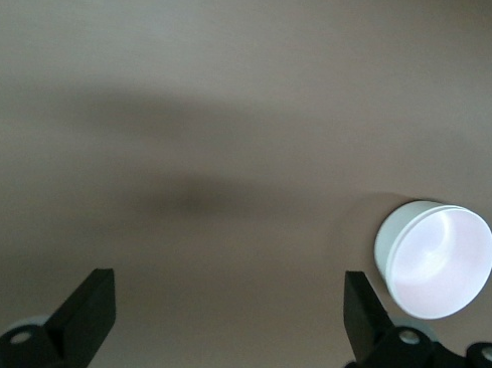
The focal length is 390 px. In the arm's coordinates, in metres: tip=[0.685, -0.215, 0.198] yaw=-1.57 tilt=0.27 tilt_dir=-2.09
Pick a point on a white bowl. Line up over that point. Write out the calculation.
White bowl: pixel (435, 247)
Where the gripper would land: (193, 152)
Error right in the picture ≈ 0.254 m
Error up in the picture ≈ -0.123 m
Picture right, in the arm's axes = (cos(yaw), sin(yaw)) = (cos(-1.57), sin(-1.57)) = (0.001, -1.000)
Picture up, in the arm's axes = (-sin(yaw), cos(yaw)) = (1.000, 0.001)
Move = error right · picture right + error up · picture up = 0.254 · (0.001, -1.000) + (-0.123) · (1.000, 0.001) = (-0.123, -0.254) m
New position = tip + move = (0.685, -0.215) + (-0.123, -0.254) = (0.562, -0.469) m
Length of the move = √((-0.123)² + (-0.254)²) = 0.282 m
Lined up to begin with (within 0.02 m)? 0.282 ≥ 0.02, so no
